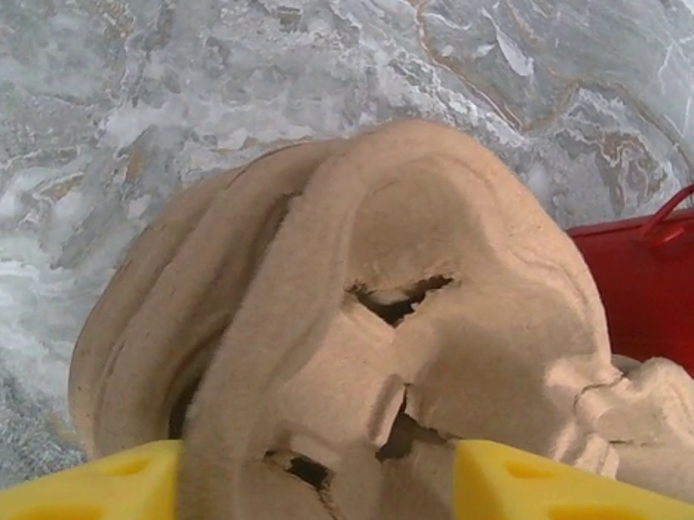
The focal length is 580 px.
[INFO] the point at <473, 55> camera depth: 30.1 cm
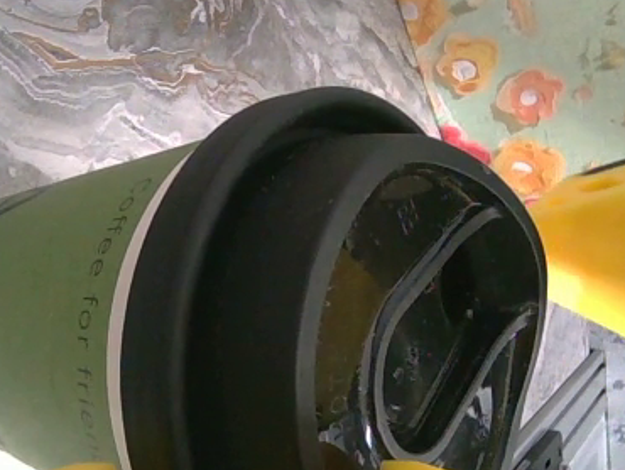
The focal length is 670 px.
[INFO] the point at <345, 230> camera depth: 8.6 cm
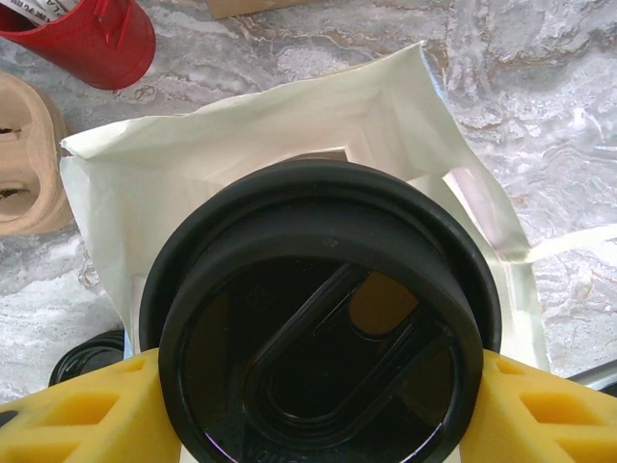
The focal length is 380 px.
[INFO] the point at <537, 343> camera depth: 38.4 cm
